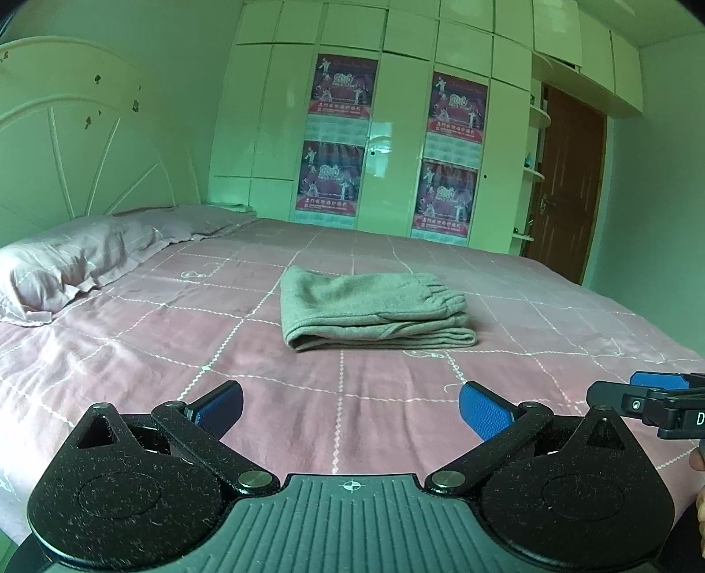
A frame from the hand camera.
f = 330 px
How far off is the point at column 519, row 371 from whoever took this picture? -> 42.7 cm
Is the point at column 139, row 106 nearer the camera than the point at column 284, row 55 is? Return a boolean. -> true
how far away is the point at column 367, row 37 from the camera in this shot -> 161.9 cm
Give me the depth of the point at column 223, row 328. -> 44.0 cm
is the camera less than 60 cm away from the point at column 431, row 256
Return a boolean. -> false
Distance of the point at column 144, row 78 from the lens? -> 91.0 cm
